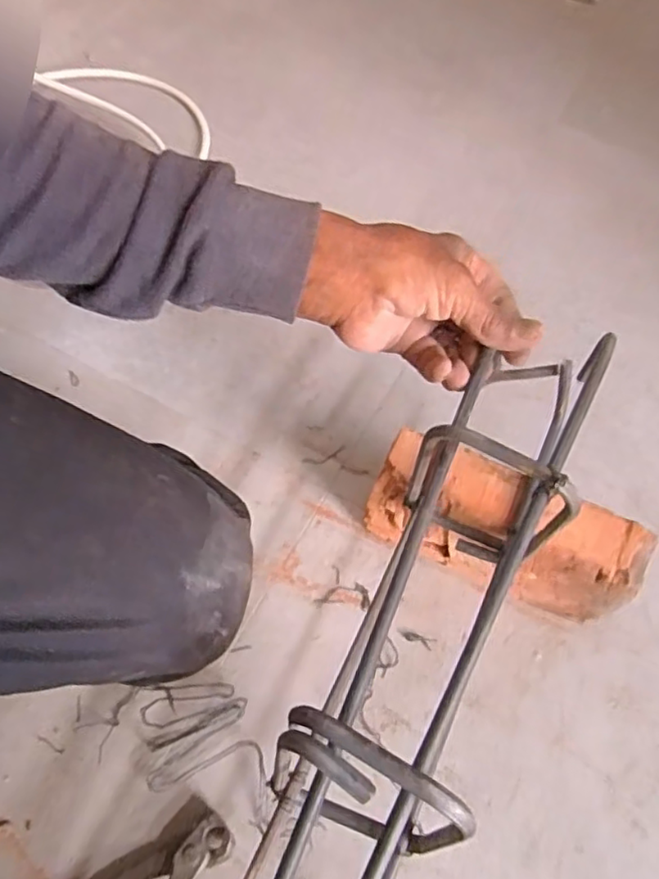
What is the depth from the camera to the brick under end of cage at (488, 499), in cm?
47.6
